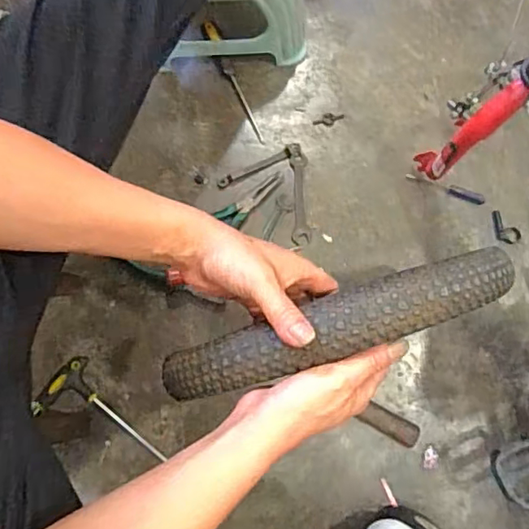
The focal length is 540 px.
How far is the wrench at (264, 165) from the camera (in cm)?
85.1
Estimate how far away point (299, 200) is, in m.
0.84
